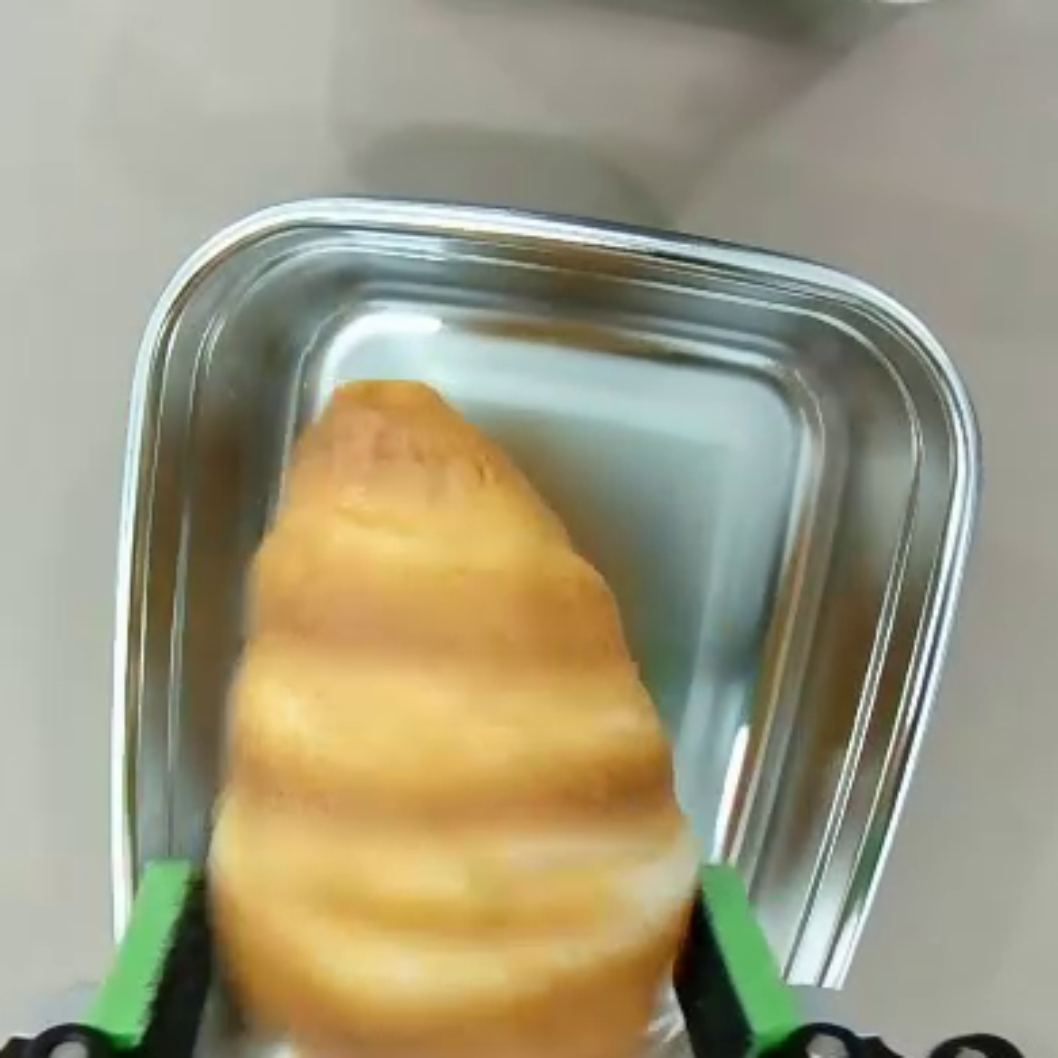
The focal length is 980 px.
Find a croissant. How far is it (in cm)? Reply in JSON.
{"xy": [451, 828], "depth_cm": 10.9}
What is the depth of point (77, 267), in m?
0.193
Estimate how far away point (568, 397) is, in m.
0.182
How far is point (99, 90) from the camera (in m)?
0.183
